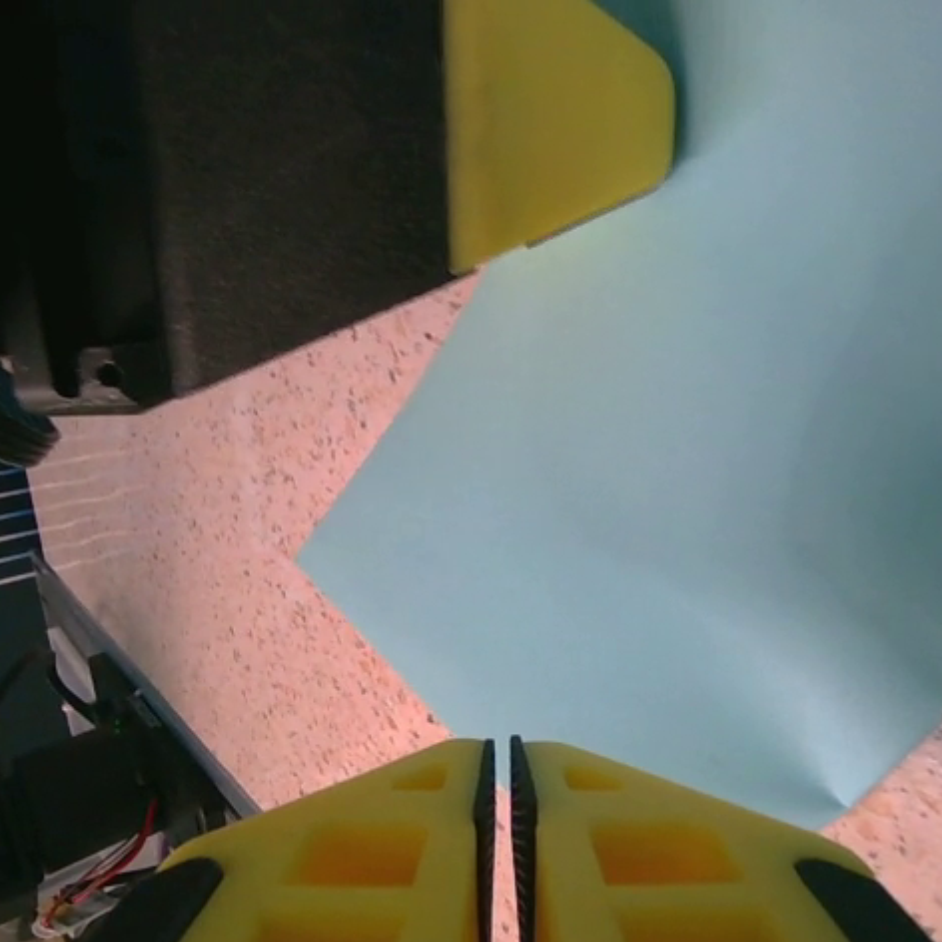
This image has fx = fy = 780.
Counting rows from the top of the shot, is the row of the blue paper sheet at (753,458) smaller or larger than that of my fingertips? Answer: smaller
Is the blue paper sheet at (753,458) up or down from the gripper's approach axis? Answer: up
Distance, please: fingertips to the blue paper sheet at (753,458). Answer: 5.4 cm
